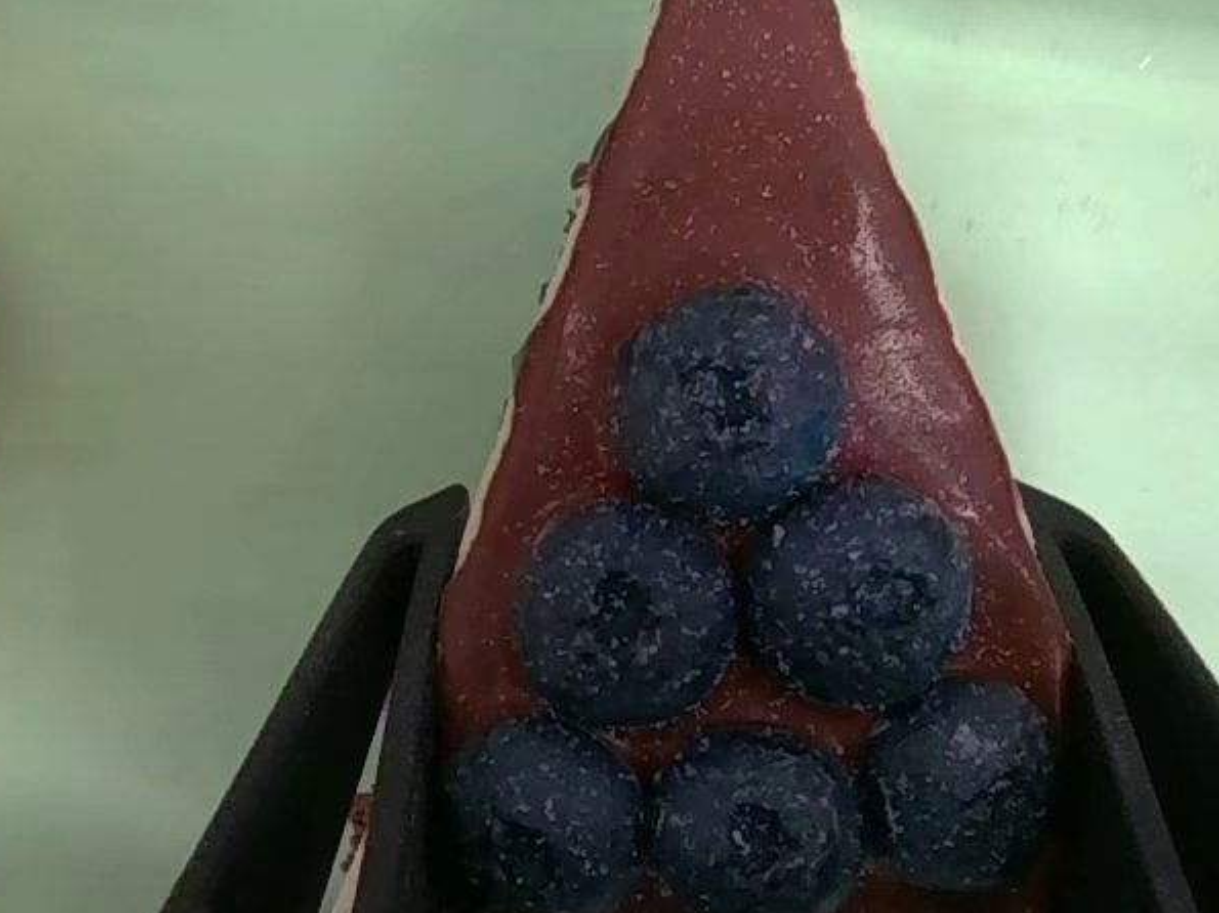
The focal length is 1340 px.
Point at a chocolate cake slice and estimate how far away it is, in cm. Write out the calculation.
Location: (754, 639)
Edge pixels: (494, 456), (1004, 456)
Size in the image = 1004 - 494 = 510 px
True size ≈ 4.3 cm
Depth = focal length · true size / size in the image = 1340 · 4.3 / 510 = 11.3 cm
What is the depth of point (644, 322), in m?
0.112
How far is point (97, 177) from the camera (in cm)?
15.8
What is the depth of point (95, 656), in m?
0.166
